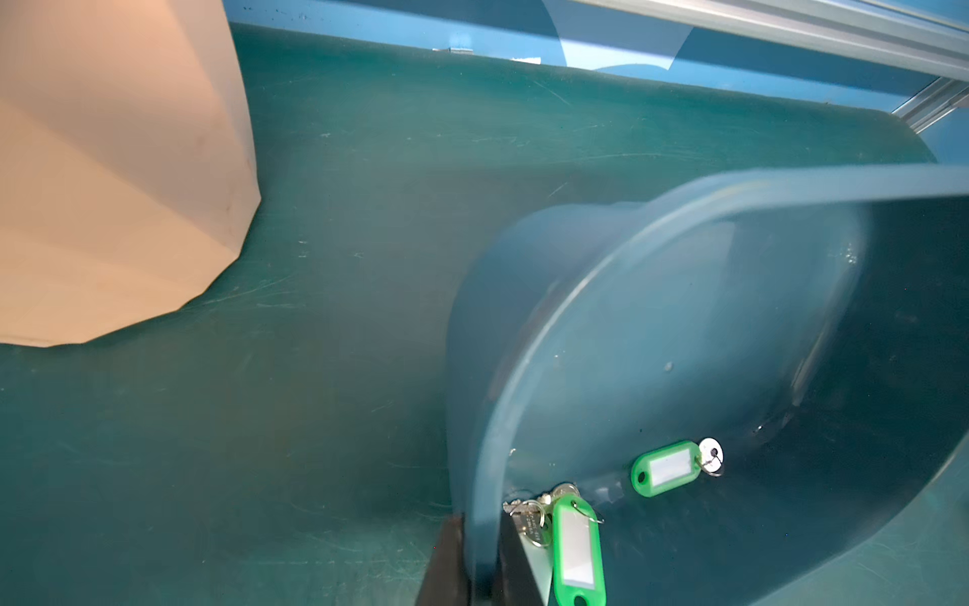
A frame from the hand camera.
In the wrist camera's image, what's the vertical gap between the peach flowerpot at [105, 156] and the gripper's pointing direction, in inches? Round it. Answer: Up: 3 inches
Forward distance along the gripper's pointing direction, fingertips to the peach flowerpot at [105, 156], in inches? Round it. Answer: 2 inches
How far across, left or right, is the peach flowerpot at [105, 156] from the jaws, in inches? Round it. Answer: Left: 4 inches
